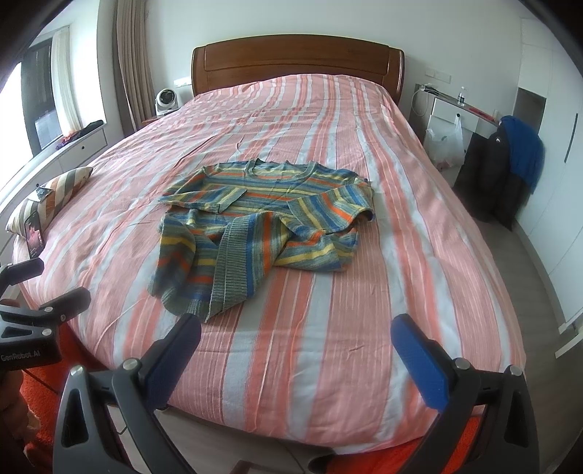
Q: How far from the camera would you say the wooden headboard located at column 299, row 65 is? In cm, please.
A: 135.6
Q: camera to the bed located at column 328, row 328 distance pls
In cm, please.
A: 25.6
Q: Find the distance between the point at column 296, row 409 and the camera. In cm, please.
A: 19.1
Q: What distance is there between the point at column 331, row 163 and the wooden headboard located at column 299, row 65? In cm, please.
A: 148.0
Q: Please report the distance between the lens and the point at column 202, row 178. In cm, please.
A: 48.4
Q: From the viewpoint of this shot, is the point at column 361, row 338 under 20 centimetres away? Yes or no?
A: No
